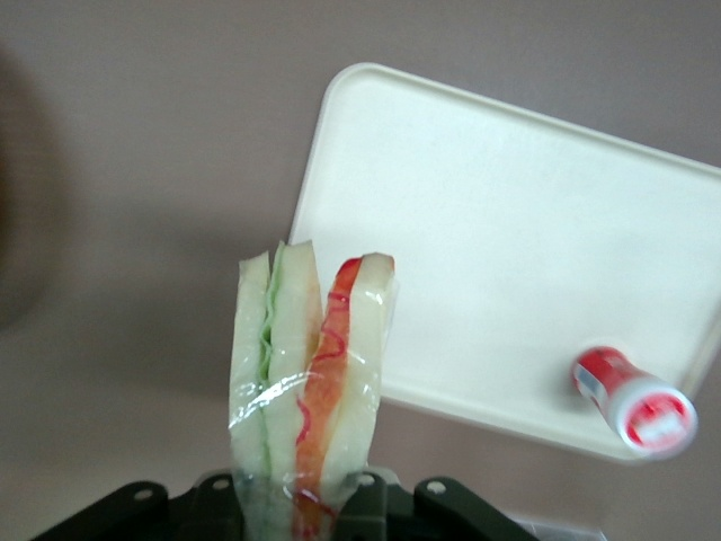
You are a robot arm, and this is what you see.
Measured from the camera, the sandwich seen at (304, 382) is 4.8 inches away.
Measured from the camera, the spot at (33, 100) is 13.9 inches away.
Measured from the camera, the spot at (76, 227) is 14.7 inches away.
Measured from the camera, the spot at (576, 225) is 14.2 inches away.
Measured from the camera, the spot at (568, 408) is 15.7 inches away.
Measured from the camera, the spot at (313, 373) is 4.9 inches away.
